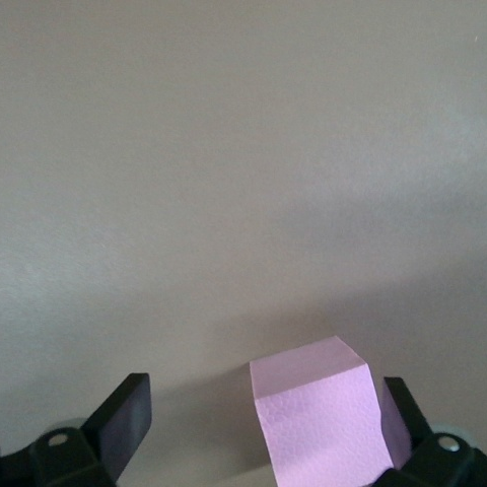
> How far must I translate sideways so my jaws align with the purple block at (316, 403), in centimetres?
Right 2.2 centimetres
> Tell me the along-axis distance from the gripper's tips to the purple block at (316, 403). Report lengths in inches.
1.1 inches
